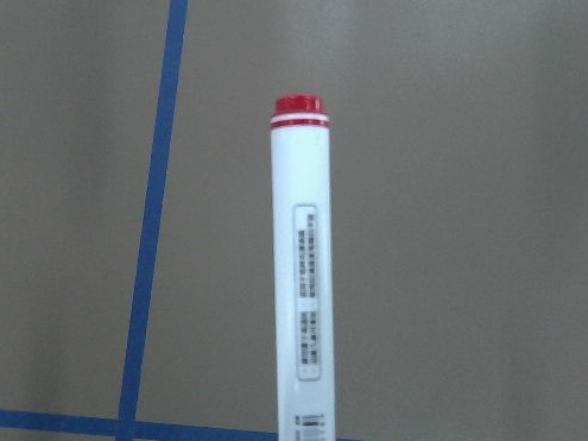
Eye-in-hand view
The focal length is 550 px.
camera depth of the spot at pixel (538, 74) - 13.7in
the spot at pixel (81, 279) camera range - 12.3in
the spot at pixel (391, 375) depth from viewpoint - 13.3in
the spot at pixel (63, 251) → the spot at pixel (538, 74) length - 12.1in
